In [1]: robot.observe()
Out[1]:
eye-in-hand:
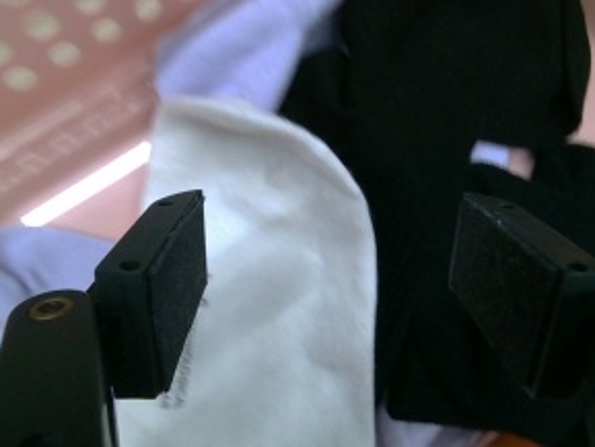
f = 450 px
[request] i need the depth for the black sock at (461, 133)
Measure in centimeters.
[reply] around 15.0 cm
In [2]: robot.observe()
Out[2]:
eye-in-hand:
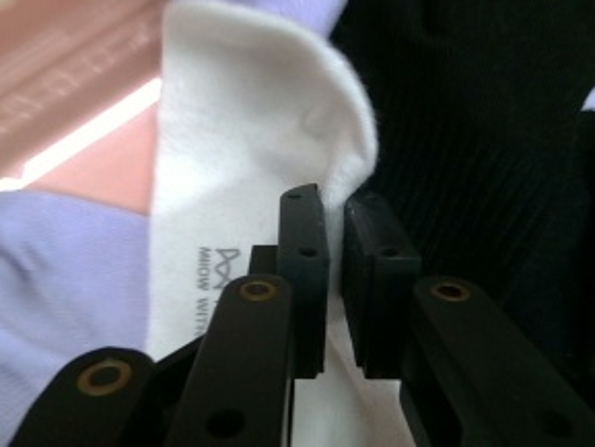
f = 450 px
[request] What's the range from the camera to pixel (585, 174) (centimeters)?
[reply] around 11.5 cm
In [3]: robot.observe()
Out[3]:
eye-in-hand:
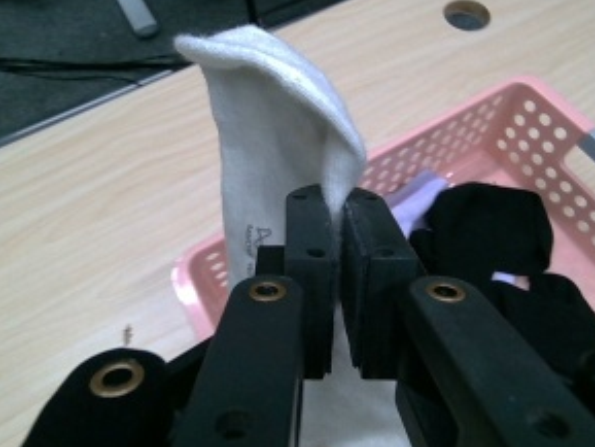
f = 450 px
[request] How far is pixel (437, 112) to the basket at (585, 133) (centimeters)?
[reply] around 13.9 cm
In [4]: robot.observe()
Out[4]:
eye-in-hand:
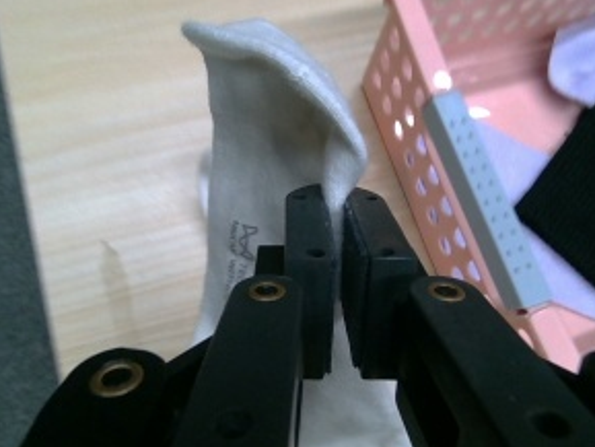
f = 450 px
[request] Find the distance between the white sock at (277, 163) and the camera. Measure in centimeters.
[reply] around 12.6 cm
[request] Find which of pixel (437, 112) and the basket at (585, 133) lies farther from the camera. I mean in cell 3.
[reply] pixel (437, 112)
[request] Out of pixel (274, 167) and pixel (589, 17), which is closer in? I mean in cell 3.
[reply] pixel (274, 167)
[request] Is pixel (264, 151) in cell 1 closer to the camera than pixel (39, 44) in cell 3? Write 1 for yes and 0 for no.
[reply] 1
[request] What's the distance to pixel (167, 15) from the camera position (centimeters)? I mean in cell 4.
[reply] around 24.9 cm
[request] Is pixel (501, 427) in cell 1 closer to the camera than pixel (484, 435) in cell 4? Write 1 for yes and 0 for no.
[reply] 0
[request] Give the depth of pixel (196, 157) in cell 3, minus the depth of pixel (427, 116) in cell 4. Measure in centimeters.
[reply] 23.9 cm
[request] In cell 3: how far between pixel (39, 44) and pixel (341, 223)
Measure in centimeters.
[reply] around 158.2 cm
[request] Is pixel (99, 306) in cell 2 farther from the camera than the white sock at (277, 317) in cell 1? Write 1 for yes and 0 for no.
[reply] 0
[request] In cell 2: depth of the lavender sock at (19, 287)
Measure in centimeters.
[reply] around 11.2 cm
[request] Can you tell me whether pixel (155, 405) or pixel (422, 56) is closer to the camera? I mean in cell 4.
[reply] pixel (155, 405)
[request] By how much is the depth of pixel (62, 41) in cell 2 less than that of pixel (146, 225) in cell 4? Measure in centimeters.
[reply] 9.7 cm
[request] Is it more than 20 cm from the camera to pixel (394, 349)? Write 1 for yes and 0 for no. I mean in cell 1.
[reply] 0
